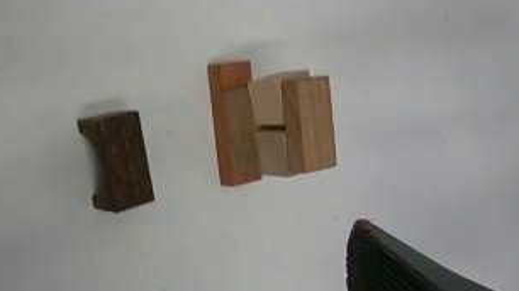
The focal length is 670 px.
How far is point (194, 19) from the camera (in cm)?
47.5
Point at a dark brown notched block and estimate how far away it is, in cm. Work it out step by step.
Pixel: (114, 134)
Edge pixels: (107, 114), (126, 208)
Apparent span = √((126 - 107)² + (208 - 114)²) = 96 px
True span ≈ 6.1 cm
Distance = focal length × true span / apparent span = 670 × 6.1 / 96 = 42.6 cm
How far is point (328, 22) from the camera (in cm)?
55.2
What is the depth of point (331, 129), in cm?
42.9
